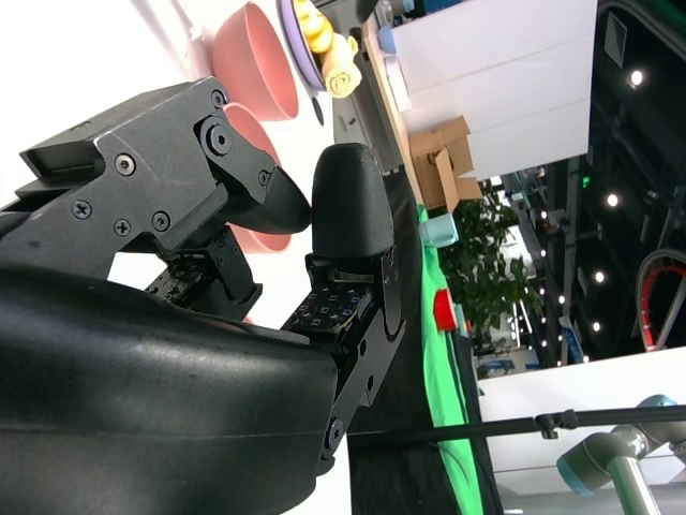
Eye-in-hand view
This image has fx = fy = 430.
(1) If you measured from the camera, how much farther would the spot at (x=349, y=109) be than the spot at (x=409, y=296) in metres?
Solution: Approx. 1.0 m
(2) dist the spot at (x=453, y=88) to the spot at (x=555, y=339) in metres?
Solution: Approx. 3.6 m
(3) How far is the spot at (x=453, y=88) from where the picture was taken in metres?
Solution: Approx. 2.2 m
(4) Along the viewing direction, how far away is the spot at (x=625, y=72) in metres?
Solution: Approx. 3.5 m
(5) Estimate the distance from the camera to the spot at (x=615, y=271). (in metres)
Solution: Approx. 4.4 m
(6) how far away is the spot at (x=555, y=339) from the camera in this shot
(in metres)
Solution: Approx. 4.7 m
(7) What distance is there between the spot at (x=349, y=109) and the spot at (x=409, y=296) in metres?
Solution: Approx. 1.3 m
